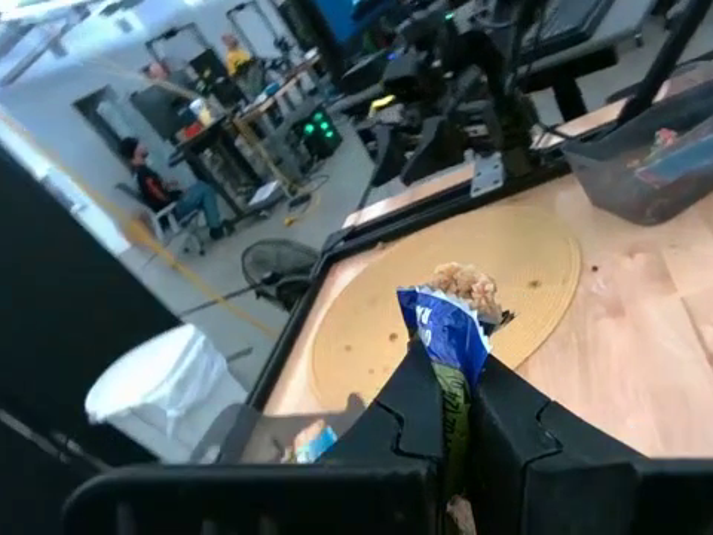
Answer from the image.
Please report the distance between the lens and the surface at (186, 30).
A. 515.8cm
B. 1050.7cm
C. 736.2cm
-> A. 515.8cm
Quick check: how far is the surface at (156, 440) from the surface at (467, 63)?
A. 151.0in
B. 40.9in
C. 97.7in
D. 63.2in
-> D. 63.2in
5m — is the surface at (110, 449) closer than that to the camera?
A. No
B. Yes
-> B. Yes
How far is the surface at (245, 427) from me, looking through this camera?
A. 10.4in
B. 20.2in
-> B. 20.2in
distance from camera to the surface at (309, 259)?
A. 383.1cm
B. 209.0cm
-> B. 209.0cm
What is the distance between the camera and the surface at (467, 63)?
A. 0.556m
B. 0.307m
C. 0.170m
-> A. 0.556m
